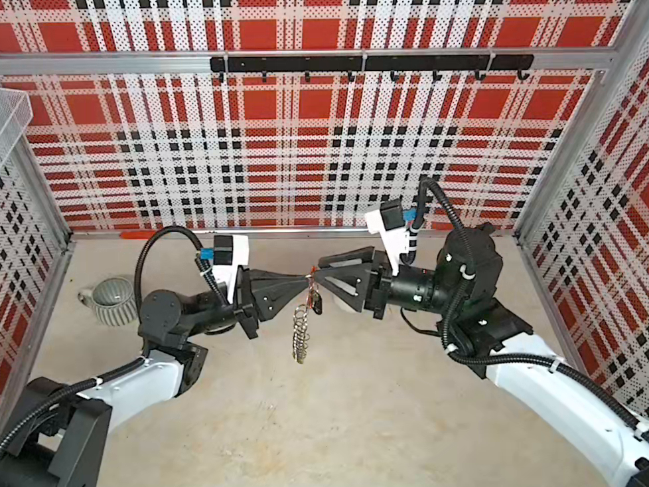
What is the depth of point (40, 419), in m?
0.514
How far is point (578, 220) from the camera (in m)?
1.071
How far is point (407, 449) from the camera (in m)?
0.895
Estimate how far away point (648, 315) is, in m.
0.865
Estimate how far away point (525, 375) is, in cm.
53.0
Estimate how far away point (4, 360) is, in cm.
103.0
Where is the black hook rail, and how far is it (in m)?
(306, 66), 0.910 m
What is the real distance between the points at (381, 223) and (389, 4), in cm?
48.7
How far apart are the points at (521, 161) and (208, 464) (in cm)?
95.7
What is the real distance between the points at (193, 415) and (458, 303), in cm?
56.7
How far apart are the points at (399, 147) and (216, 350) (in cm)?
61.6
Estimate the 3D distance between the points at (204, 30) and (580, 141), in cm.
80.9
